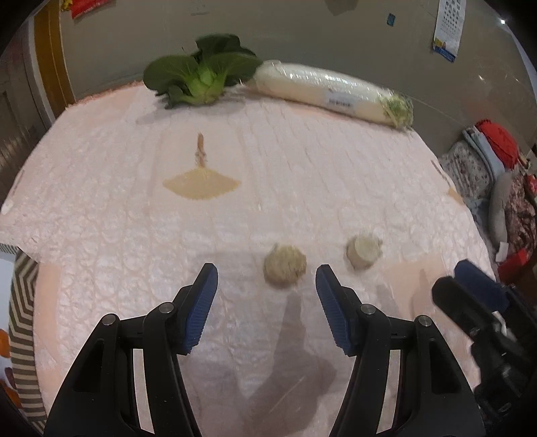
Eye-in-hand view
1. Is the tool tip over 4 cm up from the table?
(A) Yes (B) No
B
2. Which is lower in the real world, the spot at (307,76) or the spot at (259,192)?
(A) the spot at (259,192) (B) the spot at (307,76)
A
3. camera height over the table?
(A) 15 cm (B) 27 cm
A
